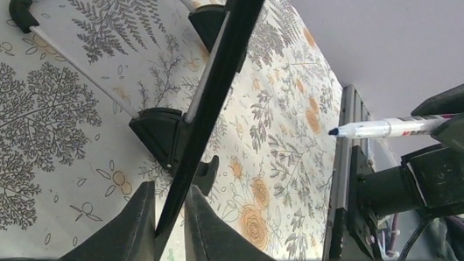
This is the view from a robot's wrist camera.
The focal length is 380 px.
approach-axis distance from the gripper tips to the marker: 49 millimeters.
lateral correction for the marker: Right.
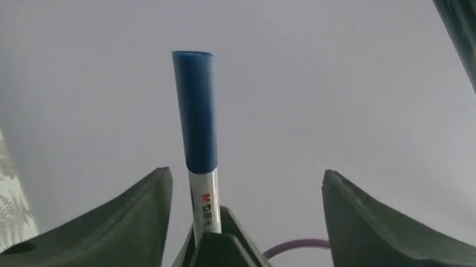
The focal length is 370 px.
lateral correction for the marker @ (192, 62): Left.
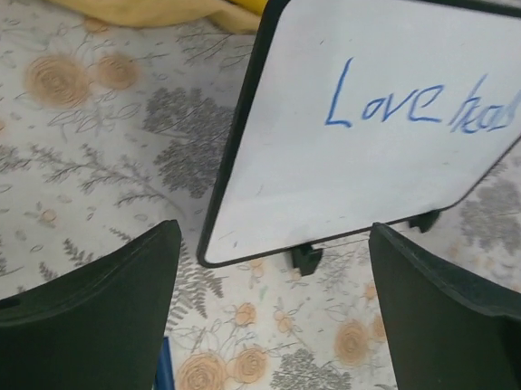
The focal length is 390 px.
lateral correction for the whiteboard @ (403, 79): Right.
